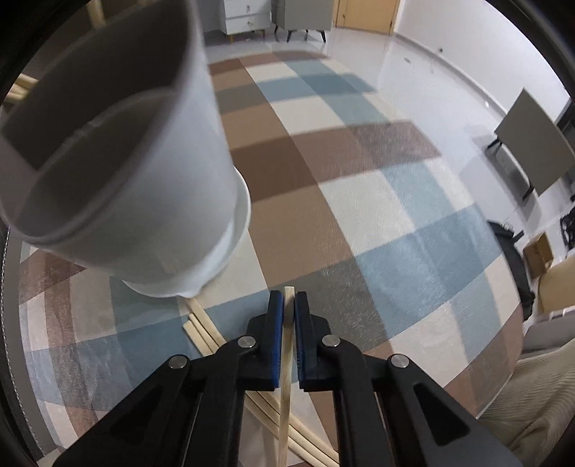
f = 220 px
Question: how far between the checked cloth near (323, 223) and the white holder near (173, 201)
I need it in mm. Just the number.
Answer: 112

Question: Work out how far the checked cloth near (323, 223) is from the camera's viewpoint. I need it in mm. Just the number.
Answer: 158

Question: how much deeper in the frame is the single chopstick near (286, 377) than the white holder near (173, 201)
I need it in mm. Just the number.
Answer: 45

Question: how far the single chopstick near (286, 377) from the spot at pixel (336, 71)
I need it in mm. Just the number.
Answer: 379

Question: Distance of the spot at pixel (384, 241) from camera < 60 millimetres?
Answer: No

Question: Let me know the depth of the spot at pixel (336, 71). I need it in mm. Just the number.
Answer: 255

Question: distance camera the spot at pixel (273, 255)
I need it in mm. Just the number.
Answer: 149

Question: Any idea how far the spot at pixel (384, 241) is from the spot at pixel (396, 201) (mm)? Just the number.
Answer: 41

